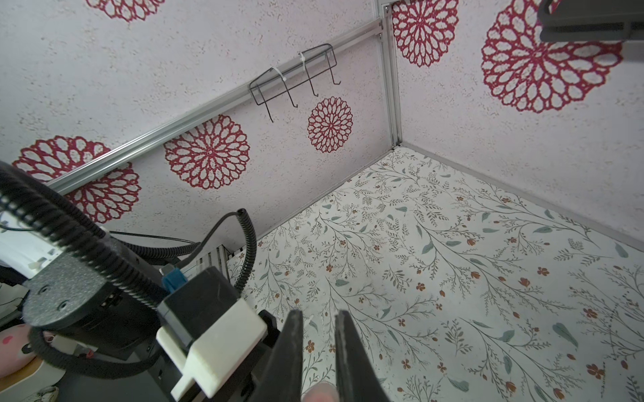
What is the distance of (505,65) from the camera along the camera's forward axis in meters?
0.47

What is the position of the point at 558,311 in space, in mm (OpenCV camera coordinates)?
(390, 178, 367)

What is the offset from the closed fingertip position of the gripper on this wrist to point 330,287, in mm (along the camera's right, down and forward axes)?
(26, 150, 427)

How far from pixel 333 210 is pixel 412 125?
1.324 feet

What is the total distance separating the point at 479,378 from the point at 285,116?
2.197 feet

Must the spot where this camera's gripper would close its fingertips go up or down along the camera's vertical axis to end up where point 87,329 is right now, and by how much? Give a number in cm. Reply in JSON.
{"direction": "down", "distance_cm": 2.8}

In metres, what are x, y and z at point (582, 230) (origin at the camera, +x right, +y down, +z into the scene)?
(0.511, 0.065, 0.437)

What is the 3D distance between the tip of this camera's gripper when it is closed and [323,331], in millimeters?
17

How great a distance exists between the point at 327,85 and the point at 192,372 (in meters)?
0.69

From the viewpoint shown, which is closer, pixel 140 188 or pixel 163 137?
pixel 163 137

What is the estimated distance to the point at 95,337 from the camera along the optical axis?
0.14 metres

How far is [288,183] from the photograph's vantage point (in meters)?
0.77

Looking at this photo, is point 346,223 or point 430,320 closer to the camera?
point 430,320

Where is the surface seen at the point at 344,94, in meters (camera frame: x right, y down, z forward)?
(0.078, -0.301, 0.716)

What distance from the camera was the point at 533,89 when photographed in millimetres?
447

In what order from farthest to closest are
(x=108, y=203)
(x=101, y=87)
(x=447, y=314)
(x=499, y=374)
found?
(x=108, y=203)
(x=101, y=87)
(x=447, y=314)
(x=499, y=374)

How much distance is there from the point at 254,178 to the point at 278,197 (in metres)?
0.11

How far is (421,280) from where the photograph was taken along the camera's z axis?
469 millimetres

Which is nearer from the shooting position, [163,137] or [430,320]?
[430,320]

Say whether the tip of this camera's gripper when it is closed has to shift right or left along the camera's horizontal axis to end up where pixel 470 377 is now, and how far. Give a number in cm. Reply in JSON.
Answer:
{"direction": "right", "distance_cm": 23.2}

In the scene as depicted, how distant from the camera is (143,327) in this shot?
167 millimetres

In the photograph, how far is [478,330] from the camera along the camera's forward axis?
1.252 ft

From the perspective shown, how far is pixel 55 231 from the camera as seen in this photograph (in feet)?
0.31

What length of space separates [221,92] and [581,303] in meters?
0.81

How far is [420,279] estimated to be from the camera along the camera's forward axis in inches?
18.53

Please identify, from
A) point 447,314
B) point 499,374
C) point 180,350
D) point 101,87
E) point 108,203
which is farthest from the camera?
point 108,203

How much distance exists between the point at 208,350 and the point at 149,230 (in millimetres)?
678
